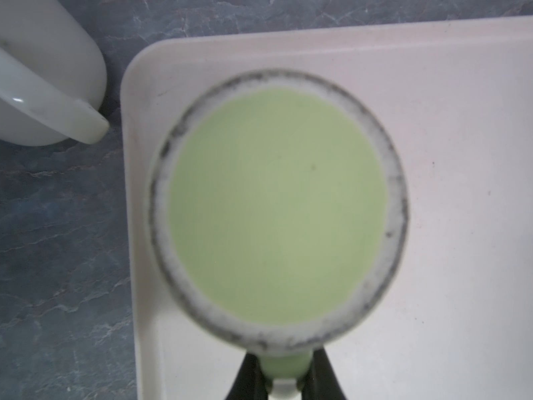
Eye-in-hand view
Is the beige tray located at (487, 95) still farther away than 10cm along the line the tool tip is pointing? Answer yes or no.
yes
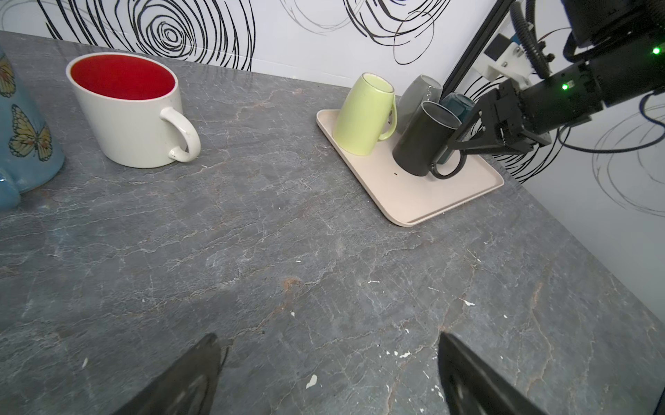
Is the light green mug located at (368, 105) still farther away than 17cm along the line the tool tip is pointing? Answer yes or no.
yes
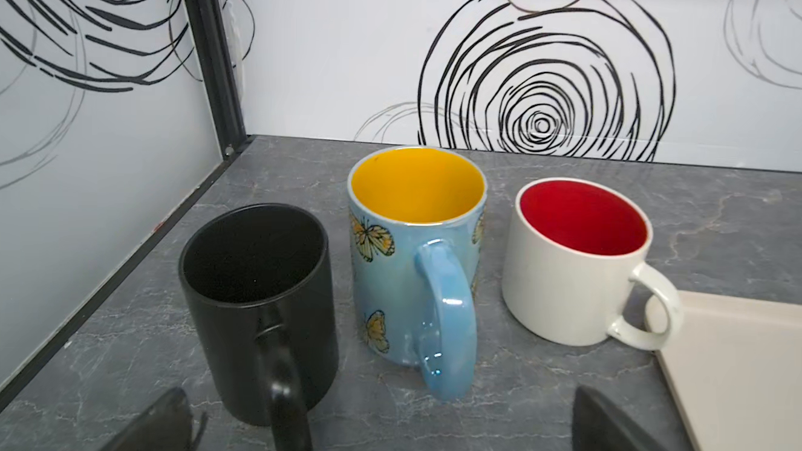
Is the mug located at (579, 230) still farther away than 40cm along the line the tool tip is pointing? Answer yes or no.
no
